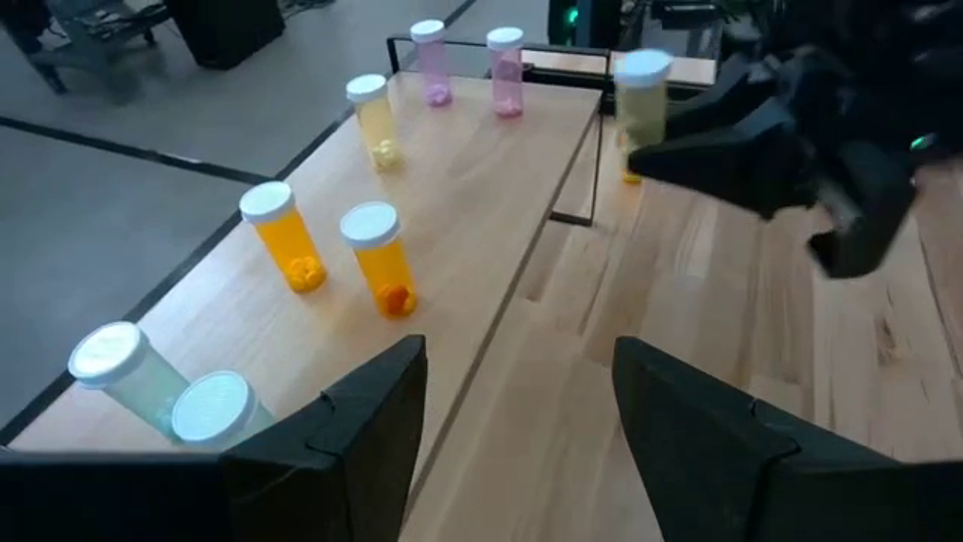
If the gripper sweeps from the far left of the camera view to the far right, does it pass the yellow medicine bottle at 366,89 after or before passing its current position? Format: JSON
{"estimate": "before"}
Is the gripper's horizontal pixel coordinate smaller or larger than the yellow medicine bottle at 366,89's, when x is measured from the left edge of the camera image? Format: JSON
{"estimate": "larger"}
